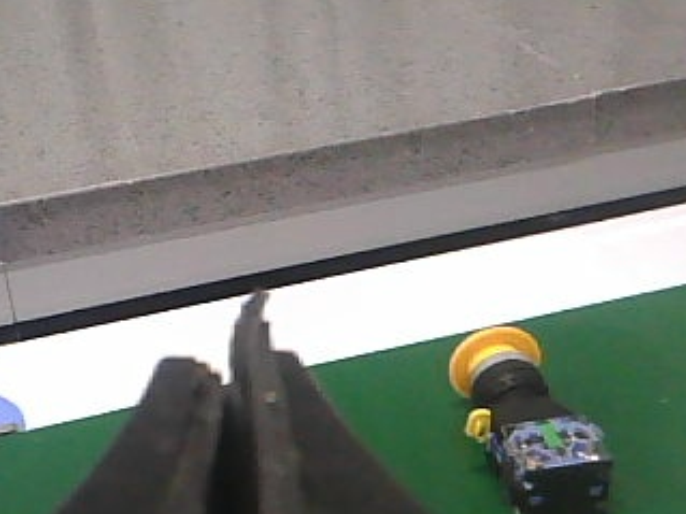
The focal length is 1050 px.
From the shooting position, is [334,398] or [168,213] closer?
[334,398]

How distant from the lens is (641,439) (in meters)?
0.438

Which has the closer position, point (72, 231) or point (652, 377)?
point (652, 377)

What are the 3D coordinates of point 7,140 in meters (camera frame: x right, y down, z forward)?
(-0.216, -0.074, 0.659)

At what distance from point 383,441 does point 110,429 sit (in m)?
0.118

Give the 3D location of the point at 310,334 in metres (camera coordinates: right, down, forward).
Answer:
(-0.019, 0.045, 0.621)

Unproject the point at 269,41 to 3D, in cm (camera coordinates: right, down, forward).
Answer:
(-5.5, -16.2, 78.7)

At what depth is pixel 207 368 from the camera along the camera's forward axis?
11.5 centimetres

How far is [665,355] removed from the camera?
0.477 m

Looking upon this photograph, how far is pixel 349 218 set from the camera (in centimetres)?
66.8

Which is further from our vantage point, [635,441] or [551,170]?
[551,170]

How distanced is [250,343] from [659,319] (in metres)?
0.404

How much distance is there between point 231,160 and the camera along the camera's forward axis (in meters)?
0.617

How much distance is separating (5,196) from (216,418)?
1.688 ft

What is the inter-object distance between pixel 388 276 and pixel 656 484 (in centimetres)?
27.6

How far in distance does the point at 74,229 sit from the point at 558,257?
0.982 feet

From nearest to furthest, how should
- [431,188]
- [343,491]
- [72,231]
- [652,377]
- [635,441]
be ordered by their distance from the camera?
[343,491], [635,441], [652,377], [72,231], [431,188]

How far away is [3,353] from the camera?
62.1 centimetres

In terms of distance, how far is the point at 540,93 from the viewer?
2.196 feet

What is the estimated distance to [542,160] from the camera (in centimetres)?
68.1

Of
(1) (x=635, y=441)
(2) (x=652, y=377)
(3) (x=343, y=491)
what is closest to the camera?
(3) (x=343, y=491)

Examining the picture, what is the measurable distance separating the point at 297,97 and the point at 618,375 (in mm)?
305

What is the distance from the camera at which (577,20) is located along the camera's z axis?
30.68 inches
